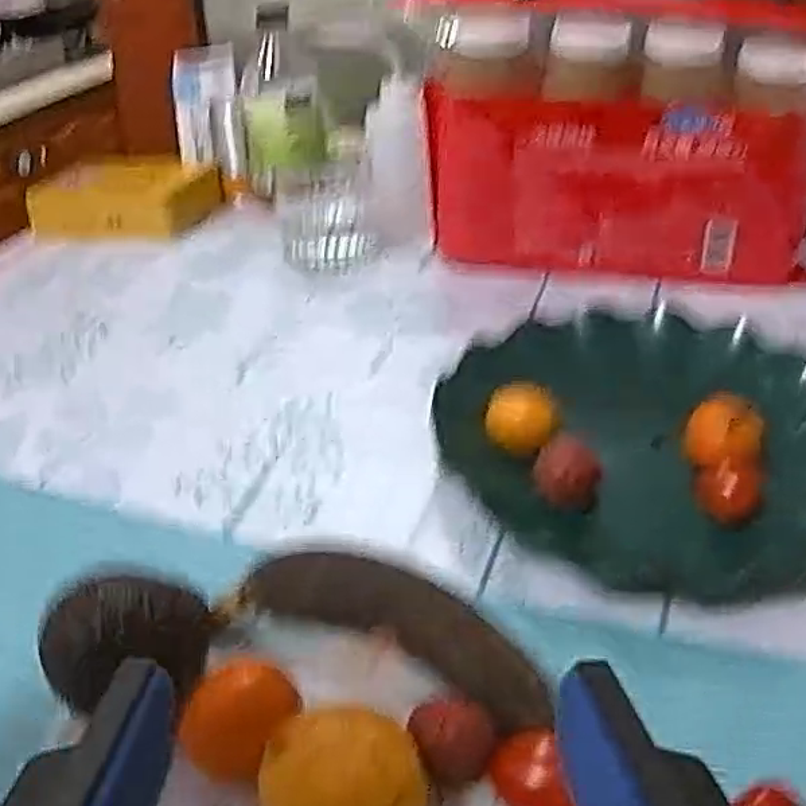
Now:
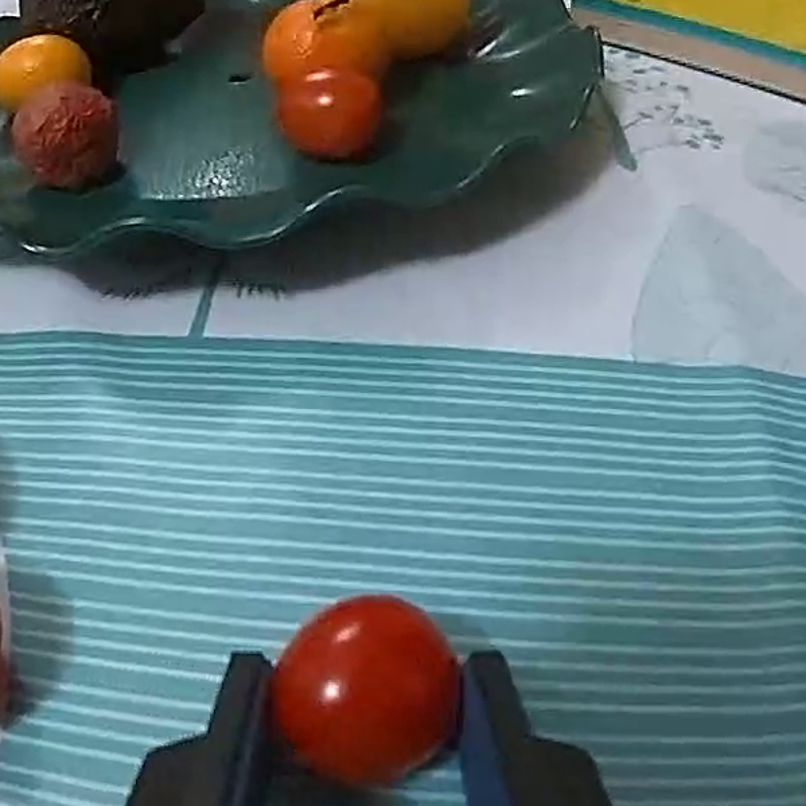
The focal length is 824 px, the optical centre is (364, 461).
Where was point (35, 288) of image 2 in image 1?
[554, 581]
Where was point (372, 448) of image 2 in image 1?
[755, 710]
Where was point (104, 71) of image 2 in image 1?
[562, 410]
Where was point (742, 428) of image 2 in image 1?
out of view
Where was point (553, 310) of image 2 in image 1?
out of view
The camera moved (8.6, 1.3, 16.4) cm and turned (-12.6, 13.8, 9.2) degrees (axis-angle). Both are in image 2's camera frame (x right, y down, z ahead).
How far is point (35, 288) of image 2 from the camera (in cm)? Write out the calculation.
Same point in image 1: (554, 581)
Lens distortion: too large to triangulate
Depth by eye ~ 20.5 cm
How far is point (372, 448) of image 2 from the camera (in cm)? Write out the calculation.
Same point in image 1: (755, 710)
Lens distortion: too large to triangulate
Depth by eye ~ 16.5 cm
